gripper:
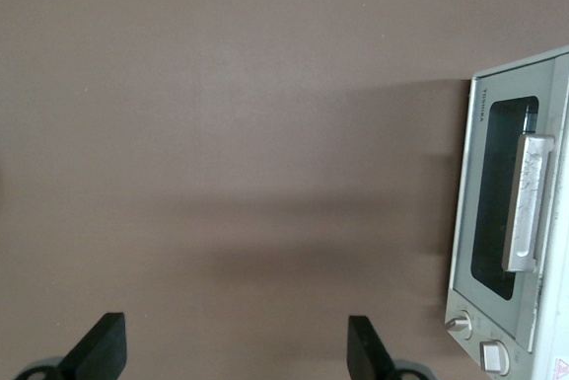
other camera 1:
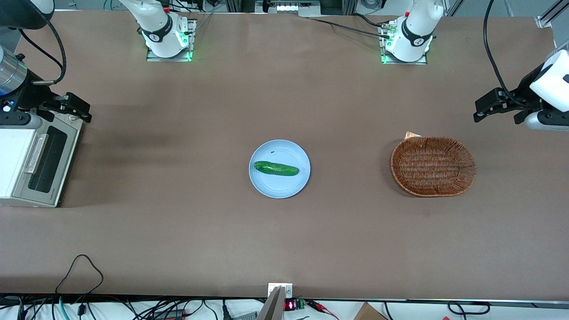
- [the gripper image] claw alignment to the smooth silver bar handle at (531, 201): 10.3 inches right, then 0.4 inches up.
